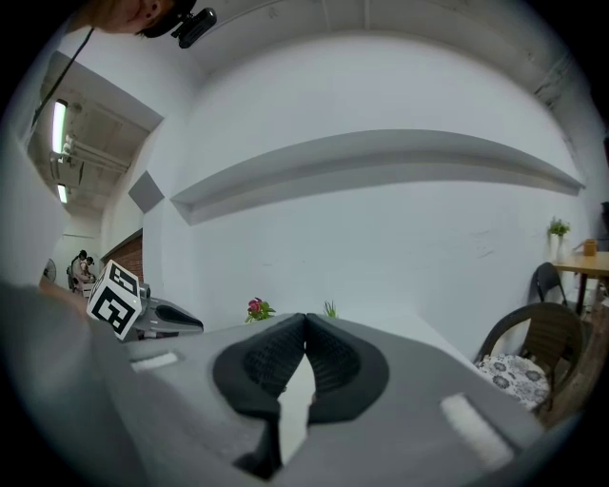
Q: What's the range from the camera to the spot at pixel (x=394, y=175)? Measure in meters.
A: 0.548 m
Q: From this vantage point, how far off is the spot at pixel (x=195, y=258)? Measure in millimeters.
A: 774 mm
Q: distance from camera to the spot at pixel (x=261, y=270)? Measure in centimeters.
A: 65.8 cm
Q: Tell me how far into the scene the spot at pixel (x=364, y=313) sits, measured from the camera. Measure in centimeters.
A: 54.1 cm
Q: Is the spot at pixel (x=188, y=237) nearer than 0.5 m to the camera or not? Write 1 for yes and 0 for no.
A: 0
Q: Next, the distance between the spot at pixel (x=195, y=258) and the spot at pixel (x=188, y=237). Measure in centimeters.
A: 15.6 cm
